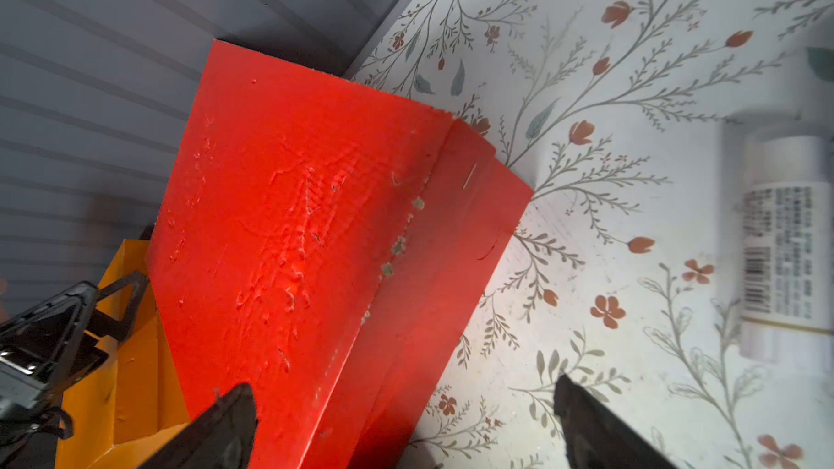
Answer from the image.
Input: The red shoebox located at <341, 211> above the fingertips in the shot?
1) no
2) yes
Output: 2
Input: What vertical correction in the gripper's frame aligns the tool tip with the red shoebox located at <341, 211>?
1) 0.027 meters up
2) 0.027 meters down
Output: 1
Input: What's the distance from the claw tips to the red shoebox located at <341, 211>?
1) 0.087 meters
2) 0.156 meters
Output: 1
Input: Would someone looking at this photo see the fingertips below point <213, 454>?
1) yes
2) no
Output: 2
